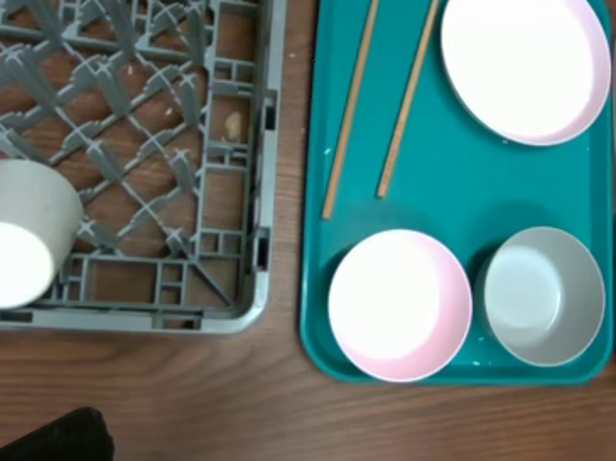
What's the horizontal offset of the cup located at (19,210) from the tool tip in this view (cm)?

20.9 centimetres to the left

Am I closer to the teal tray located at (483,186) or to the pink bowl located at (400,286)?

the pink bowl

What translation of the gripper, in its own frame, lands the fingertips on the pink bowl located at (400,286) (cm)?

2.1 centimetres to the right, 16.3 centimetres down, 33.0 centimetres forward

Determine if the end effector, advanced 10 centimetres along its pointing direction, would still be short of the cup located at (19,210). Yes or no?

yes

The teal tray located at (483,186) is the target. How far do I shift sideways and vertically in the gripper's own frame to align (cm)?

10.2 centimetres to the right, 10.7 centimetres down

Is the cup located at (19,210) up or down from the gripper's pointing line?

down

